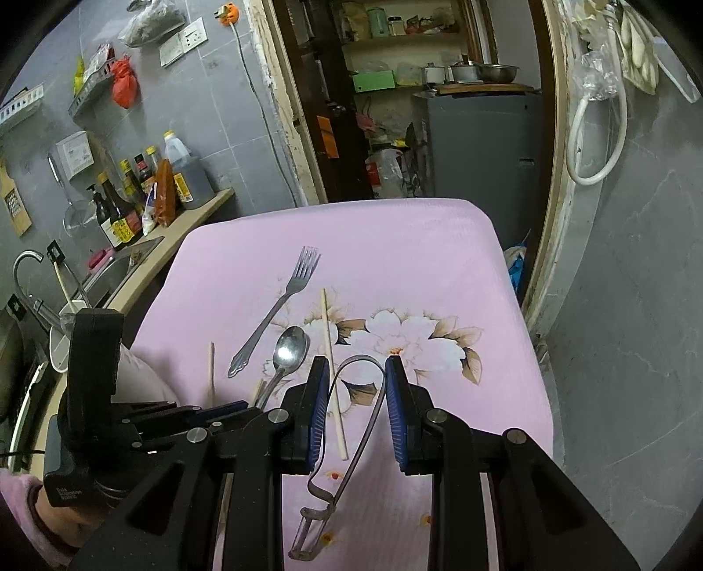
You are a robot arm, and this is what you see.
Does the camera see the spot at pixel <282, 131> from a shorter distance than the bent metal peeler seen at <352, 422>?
No.
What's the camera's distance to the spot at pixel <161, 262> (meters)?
Maybe 0.475 m.
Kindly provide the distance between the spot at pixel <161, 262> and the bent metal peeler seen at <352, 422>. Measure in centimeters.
roughly 53.3 cm
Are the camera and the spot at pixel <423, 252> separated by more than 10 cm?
Yes.
